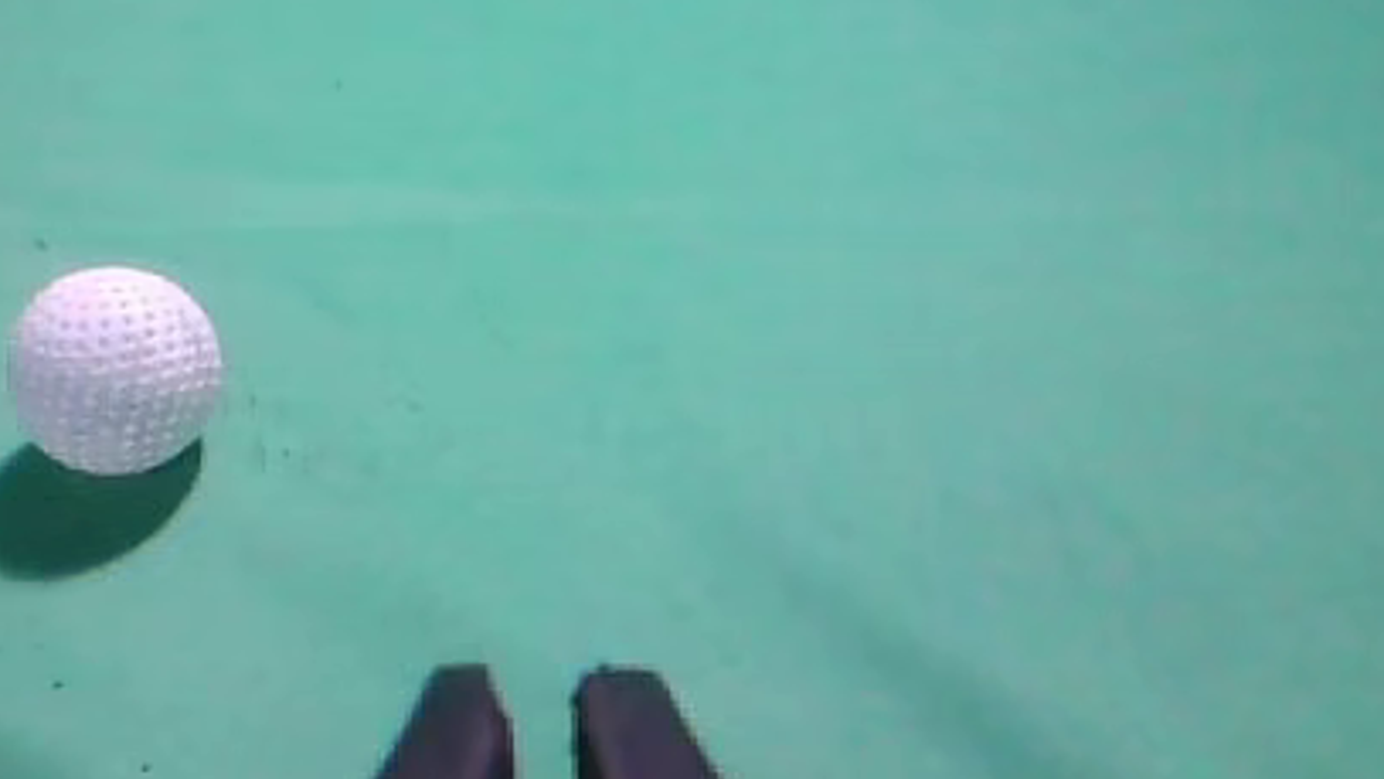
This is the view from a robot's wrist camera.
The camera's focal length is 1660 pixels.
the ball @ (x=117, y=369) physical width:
4 cm
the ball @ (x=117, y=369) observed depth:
30 cm
